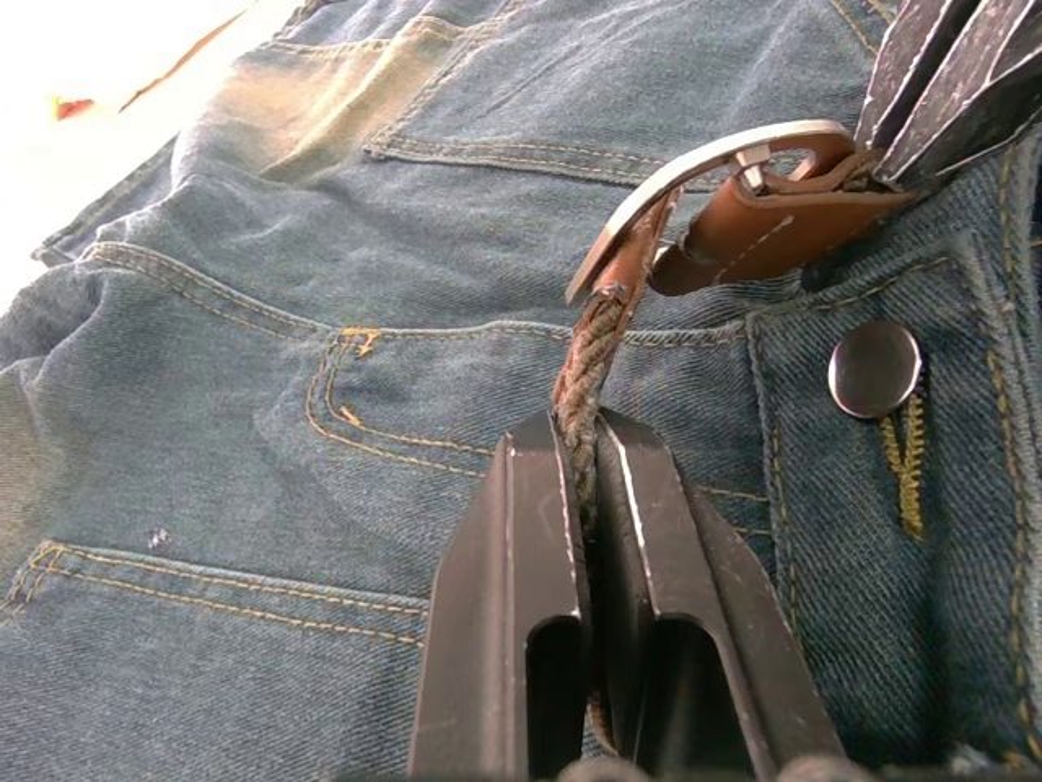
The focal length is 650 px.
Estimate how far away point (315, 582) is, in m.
0.14
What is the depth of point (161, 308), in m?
0.21
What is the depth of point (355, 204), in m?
0.24
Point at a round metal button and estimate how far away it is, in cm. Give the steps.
Pixel: (876, 362)
Opposite edges: (829, 369), (920, 369)
Apparent span = 920 - 829 = 91 px
Physical span ≈ 1.3 cm
Depth = focal length × physical span / apparent span = 650 × 1.3 / 91 = 9.3 cm
